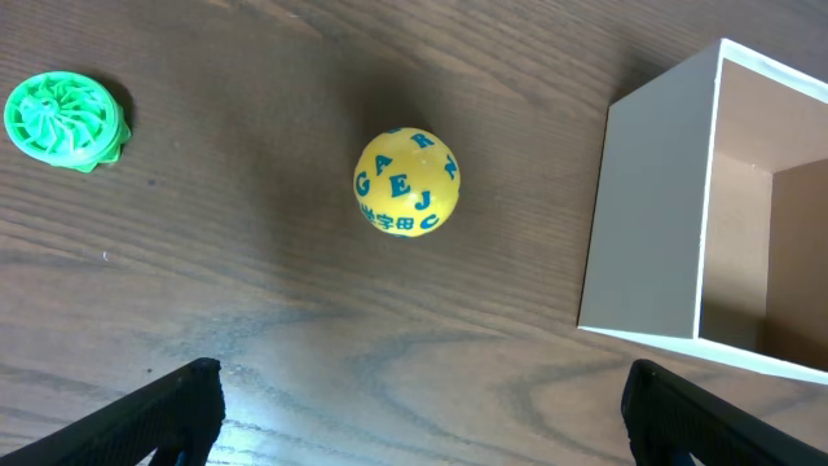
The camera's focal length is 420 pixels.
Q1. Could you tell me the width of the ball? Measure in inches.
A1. 2.4 in.

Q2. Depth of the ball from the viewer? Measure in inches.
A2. 9.1 in.

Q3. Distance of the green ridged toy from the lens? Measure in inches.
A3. 8.8 in.

